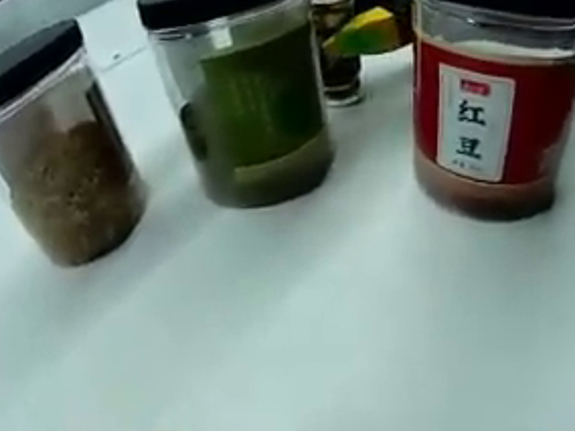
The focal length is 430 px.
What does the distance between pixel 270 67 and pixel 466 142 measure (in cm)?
9.1

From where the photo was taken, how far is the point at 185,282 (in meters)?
0.21

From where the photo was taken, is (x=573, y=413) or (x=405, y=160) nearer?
(x=573, y=413)

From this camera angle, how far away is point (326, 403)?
149 millimetres

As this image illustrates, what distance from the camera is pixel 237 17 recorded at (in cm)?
16.1

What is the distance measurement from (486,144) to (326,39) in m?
0.14

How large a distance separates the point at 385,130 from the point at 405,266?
0.11 m

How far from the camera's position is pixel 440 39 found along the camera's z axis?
0.485 feet

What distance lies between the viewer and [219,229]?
22.7cm

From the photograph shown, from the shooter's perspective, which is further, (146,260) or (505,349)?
(146,260)

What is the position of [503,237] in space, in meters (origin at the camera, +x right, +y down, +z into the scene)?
(0.103, 0.009, 0.186)

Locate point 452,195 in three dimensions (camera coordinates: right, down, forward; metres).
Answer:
(0.078, -0.011, 0.193)

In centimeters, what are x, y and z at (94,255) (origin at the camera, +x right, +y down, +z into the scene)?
(-11.2, 2.1, 22.8)

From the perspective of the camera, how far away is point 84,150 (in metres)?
0.20

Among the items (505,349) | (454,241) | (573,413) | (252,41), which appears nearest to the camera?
(573,413)

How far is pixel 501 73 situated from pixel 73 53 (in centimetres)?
19.2

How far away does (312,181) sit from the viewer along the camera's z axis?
0.757ft

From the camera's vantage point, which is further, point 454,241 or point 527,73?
point 454,241

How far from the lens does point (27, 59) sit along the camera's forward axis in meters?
0.16

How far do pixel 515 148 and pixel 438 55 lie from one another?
0.169 feet

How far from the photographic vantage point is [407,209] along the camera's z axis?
212 mm

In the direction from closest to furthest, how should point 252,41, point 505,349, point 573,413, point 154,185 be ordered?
point 573,413, point 505,349, point 252,41, point 154,185

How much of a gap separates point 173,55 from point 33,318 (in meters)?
0.16
